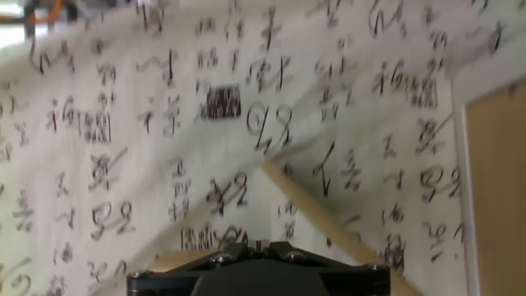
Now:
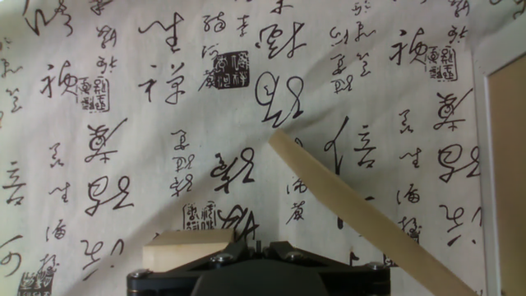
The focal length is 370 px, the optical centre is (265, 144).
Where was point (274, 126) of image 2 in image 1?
[265, 152]
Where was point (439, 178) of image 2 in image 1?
[422, 198]
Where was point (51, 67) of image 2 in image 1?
[55, 102]
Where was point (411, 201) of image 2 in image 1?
[395, 221]
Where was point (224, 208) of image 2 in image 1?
[220, 230]
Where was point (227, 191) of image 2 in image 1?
[222, 215]
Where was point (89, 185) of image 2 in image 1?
[94, 211]
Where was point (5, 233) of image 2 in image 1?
[16, 258]
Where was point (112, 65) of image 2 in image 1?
[112, 99]
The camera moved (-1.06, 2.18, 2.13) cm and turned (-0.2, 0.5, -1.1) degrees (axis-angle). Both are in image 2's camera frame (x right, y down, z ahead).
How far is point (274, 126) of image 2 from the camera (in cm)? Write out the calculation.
In image 1: (265, 152)
Lens distortion: small
Corrected for the turn = (265, 152) rotated by (0.2, -0.5, 1.1) degrees = (262, 151)
Shift in y = 151 - 126 = 25 px
Pixels from centre = 151 - 144 = 7 px
Depth = (focal length * move down - pixels from centre * move ahead) / shift = (370 * 2.18 - 7 * 2.13) / 25 = (806.6 - 14.91) / 25 = 791.69 / 25 = 31.7 cm
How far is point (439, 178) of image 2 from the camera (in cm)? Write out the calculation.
In image 1: (422, 198)
Lens distortion: small
Corrected for the turn = (422, 198) rotated by (0.2, -0.5, 1.1) degrees = (417, 199)
Shift in x = 417 - 439 = -22 px
Pixels from centre = 417 - 265 = 152 px
Depth = (focal length * move right - pixels from centre * move ahead) / shift = (370 * (-1.06) - 152 * 2.13) / (-22) = (-392.2 - 323.76) / (-22) = -715.96 / (-22) = 32.5 cm
